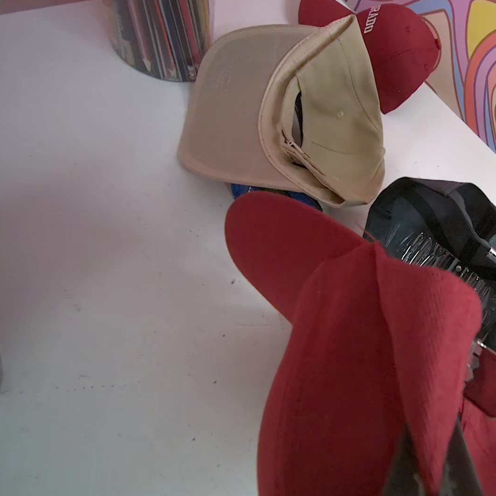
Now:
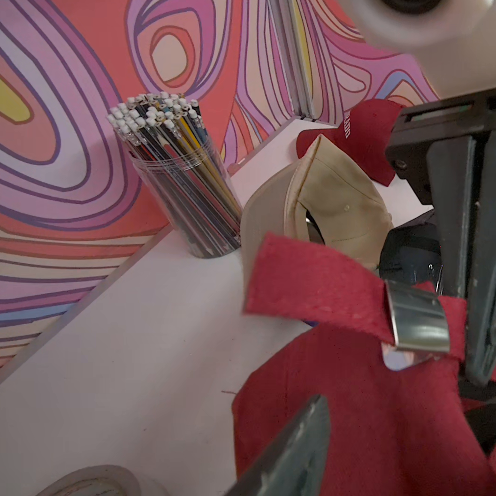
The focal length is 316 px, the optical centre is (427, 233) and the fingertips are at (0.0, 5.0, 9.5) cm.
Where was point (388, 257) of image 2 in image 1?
[383, 200]
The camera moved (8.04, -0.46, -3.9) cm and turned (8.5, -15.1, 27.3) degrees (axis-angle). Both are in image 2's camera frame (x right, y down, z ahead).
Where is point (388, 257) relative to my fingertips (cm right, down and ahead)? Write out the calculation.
Match in image 1: (383, 200)
Lens distortion: small
Corrected for the turn = (383, 200) rotated by (-8.5, 15.1, -27.3) degrees = (465, 250)
Disparity in x = 465 - 388 = 77 px
Pixels from centre = 465 - 427 = 38 px
Depth = (focal length · move right - pixels from centre · move ahead) / disparity = (316 · 8.04 - 38 · (-3.9)) / 77 = (2540.64 - (-148.2)) / 77 = 2688.84 / 77 = 34.9 cm
Right of the camera ≈ -4.3 cm
Down from the camera ≈ 2.5 cm
Offset = (right, down, depth) - fingertips = (-4.3, 2.5, 34.9) - (0.0, 5.0, 9.5) = (-4.3, -2.5, 25.4) cm
Between the fingers? no
